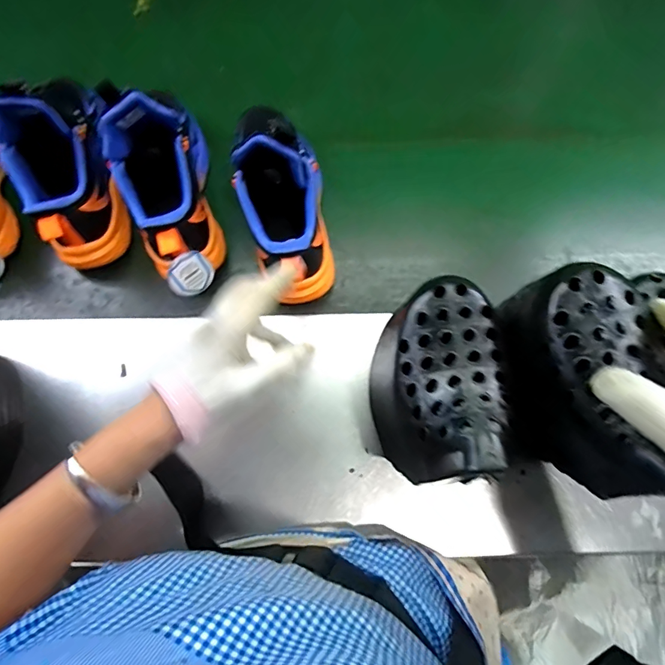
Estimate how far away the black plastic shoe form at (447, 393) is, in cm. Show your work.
Edges: (443, 275), (465, 479)
Real size ≈ 14.8 cm
Size in pixels = √((465 - 443)² + (479 - 275)²) = 205 px
Focal length ≈ 440 px
Depth = focal length × real size / size in pixels = 440 × 14.8 / 205 = 31.8 cm
